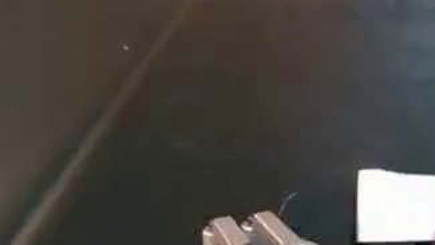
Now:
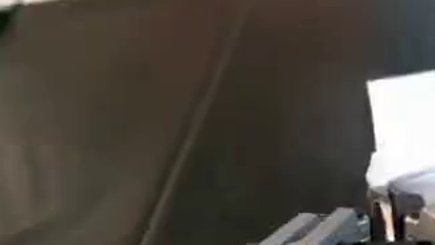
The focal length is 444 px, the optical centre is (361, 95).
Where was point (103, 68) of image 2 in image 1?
out of view
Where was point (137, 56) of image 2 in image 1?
out of view
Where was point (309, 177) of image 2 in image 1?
out of view
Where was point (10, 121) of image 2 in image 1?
out of view
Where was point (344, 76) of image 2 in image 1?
out of view
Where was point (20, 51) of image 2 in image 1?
out of view
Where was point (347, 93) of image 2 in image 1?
out of view
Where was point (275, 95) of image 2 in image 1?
out of view
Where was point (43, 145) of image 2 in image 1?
out of view
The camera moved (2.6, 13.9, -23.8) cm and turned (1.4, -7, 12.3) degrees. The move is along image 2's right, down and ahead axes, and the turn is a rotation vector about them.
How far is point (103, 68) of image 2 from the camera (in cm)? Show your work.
Same point in image 1: out of view, so can't triangulate
Depth by eye ≈ 49.2 cm
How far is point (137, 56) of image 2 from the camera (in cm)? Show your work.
Same point in image 1: out of view, so can't triangulate
Depth by eye ≈ 50.0 cm
